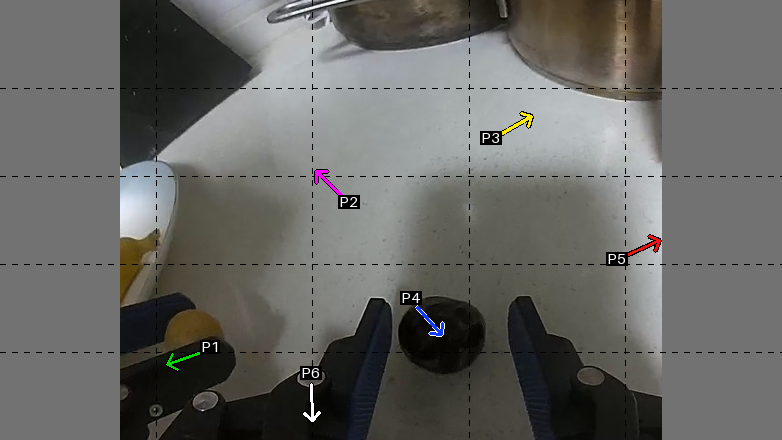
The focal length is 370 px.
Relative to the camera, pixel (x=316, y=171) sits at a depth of 21.7 centimetres.
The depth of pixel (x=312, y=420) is 7.1 centimetres.
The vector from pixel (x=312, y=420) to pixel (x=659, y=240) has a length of 14.6 centimetres.
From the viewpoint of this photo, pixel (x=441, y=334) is 10.7 centimetres away.
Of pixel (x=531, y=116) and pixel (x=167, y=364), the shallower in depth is pixel (x=167, y=364).
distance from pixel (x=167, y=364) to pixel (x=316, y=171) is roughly 14.4 centimetres
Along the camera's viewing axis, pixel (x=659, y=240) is 12.5 centimetres out.
